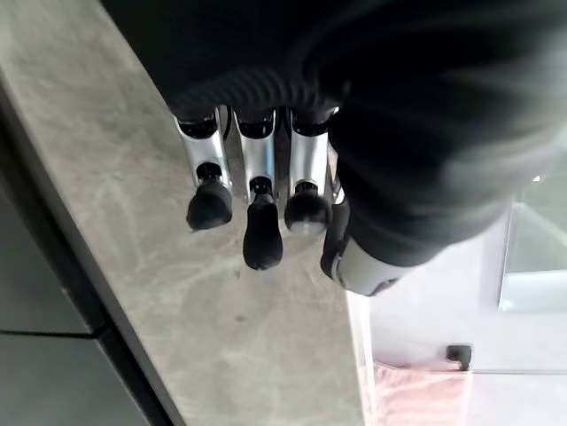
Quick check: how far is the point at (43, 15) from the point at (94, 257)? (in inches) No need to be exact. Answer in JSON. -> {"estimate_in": 6}
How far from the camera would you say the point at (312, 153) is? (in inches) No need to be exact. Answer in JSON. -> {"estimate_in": 5}
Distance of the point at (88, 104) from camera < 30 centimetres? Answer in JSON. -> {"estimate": true}
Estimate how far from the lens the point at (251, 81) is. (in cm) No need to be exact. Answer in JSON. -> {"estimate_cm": 7}
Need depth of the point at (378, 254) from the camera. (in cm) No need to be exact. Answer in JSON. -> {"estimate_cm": 8}
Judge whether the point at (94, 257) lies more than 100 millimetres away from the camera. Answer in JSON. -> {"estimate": true}
